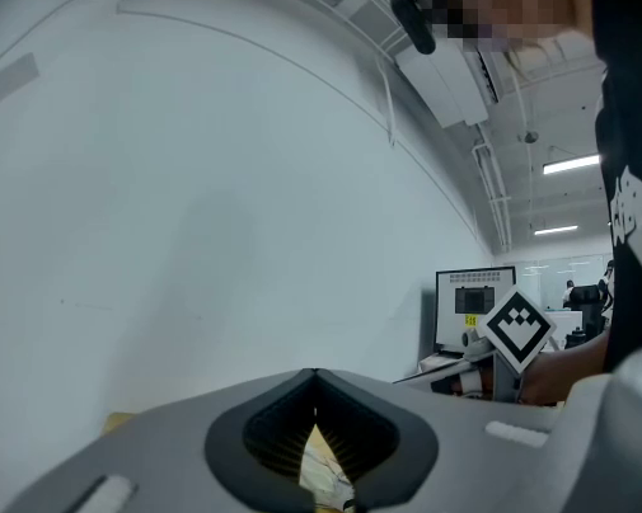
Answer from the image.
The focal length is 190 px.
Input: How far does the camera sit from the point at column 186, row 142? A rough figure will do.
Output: 42 cm
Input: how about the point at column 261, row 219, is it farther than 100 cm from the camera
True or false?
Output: false
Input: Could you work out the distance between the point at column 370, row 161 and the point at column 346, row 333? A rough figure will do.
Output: 80 cm
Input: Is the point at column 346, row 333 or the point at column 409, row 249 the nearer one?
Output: the point at column 346, row 333
